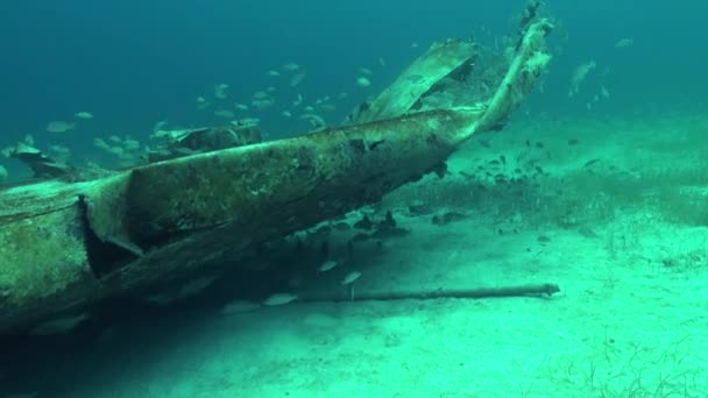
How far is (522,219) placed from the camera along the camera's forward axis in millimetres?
10078

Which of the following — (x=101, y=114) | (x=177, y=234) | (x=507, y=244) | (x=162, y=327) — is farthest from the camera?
(x=101, y=114)

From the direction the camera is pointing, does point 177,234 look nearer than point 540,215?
Yes

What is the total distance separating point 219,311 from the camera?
7.33 metres

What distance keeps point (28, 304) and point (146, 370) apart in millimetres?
2399

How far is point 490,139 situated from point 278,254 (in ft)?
61.1

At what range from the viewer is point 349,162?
568 cm

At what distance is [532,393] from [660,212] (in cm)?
663

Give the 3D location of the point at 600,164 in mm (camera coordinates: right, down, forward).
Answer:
(7799, -1088, 16703)

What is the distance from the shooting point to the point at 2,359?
6.52 metres

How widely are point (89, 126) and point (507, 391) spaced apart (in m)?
58.0

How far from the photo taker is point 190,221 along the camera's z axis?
14.8 feet

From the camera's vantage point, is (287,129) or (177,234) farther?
(287,129)

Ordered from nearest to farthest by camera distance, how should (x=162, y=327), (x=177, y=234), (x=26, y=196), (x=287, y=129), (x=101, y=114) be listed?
1. (x=177, y=234)
2. (x=26, y=196)
3. (x=162, y=327)
4. (x=287, y=129)
5. (x=101, y=114)

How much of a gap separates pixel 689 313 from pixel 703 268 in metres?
1.48

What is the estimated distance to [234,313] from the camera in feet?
23.7

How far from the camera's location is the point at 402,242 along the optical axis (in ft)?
31.1

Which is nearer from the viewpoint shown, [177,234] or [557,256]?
[177,234]

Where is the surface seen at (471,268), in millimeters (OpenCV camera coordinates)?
(1750, 1036, 7887)

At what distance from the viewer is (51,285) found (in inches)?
157

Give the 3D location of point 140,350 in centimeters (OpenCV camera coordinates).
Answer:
(-264, 188, 652)

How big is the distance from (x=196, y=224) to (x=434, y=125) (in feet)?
11.3

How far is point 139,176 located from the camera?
14.4ft
